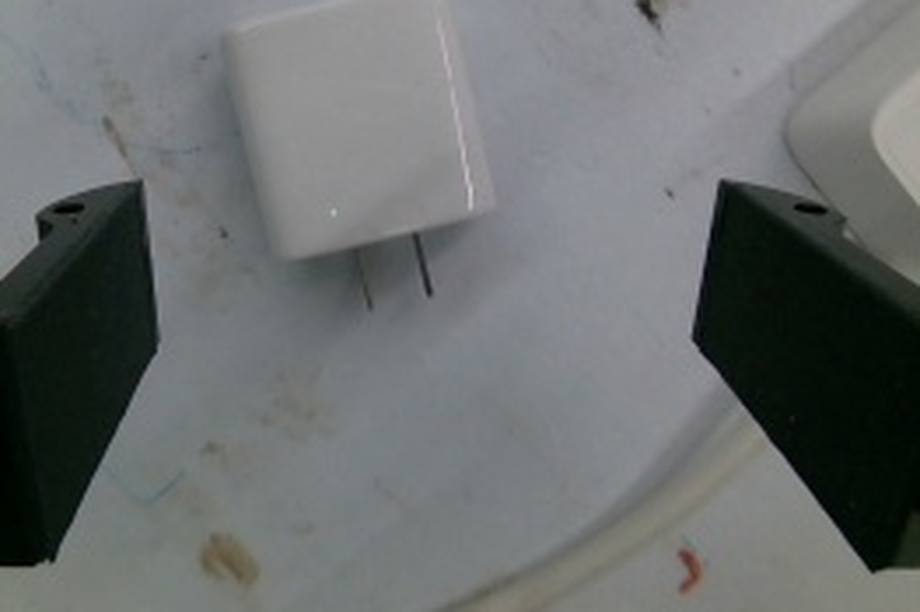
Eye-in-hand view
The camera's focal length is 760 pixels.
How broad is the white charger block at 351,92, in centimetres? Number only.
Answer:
4.6
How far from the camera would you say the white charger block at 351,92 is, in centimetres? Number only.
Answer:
14.9
